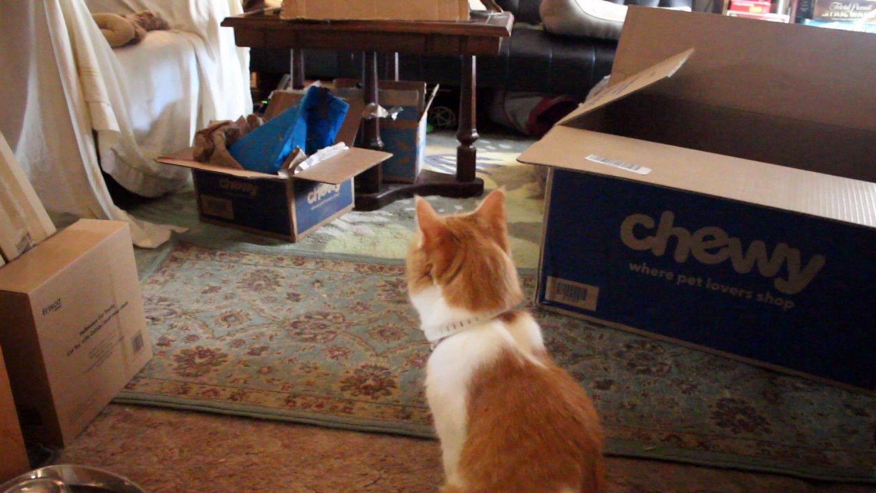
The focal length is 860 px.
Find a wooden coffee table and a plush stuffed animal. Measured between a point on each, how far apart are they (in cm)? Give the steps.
Wooden coffee table: at (390, 43), depth ≈ 202.4 cm
Plush stuffed animal: at (128, 26), depth ≈ 219.1 cm
Gap in the image plane ≈ 68.3 cm
Depth gap = 219.1 − 202.4 = 16.7 cm
Total distance = √(gap in the image plane² + depth gap²) = √(68.3² + 16.7²) = 70.3 cm
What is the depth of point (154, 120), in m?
2.222
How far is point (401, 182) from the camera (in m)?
2.374
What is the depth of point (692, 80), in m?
1.822
